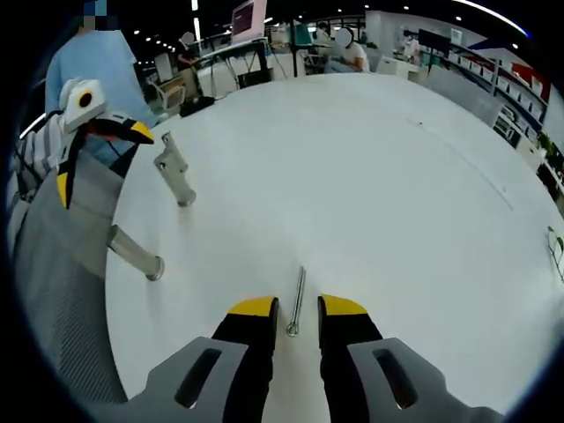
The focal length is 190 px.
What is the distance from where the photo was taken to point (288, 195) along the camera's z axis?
18.2 centimetres

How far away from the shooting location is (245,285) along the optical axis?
13.0 centimetres

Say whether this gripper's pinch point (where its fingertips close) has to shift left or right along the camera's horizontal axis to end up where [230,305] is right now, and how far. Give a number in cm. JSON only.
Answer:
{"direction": "left", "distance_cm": 4.9}

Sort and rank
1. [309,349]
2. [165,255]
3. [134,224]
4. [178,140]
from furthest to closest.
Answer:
[178,140], [134,224], [165,255], [309,349]

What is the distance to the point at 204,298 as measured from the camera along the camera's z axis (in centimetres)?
12.4

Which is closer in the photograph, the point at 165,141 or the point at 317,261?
the point at 317,261

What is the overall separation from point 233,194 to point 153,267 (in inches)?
4.40

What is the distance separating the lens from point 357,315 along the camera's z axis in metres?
0.080

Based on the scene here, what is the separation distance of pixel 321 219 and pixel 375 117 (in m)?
0.261

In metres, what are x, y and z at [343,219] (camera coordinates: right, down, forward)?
(0.045, 0.005, 0.159)

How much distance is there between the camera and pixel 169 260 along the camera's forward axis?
14.6cm

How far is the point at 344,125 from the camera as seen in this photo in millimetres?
269

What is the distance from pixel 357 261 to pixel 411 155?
184 mm

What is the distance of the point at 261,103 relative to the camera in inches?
14.58

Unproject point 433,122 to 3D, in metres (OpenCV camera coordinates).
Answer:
(0.324, -0.211, 0.295)

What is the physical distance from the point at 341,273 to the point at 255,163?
16.2 cm

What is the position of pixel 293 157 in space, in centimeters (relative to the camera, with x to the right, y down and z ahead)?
(0.3, -7.0, 22.1)

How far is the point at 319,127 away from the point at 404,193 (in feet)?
0.550

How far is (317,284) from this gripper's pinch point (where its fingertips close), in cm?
1.9

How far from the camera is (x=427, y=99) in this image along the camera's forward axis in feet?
1.393

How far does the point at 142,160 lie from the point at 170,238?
0.888ft

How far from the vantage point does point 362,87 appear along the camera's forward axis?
433 mm

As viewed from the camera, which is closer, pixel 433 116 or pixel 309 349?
pixel 309 349

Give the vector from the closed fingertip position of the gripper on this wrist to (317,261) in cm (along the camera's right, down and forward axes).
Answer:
(1.6, -2.6, 1.2)

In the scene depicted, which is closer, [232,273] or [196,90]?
[232,273]

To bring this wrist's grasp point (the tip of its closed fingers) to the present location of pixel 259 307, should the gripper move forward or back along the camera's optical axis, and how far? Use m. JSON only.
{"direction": "back", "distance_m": 0.035}

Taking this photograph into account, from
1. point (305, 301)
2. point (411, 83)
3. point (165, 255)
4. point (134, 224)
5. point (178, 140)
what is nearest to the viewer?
point (305, 301)
